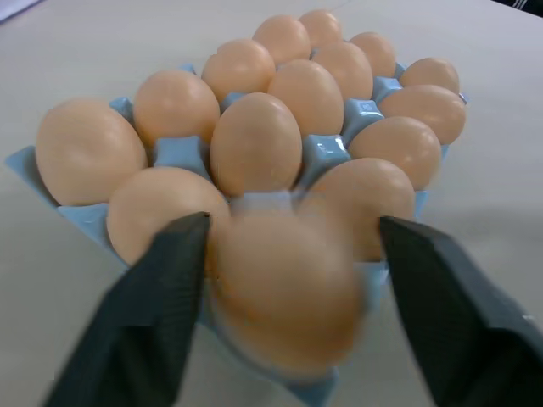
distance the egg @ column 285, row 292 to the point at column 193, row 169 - 0.074 meters
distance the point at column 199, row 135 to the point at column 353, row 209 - 0.078 meters
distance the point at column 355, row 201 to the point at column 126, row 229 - 0.076 meters
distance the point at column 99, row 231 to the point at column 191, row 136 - 0.056 meters
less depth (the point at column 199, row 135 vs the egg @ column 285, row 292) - the egg @ column 285, row 292
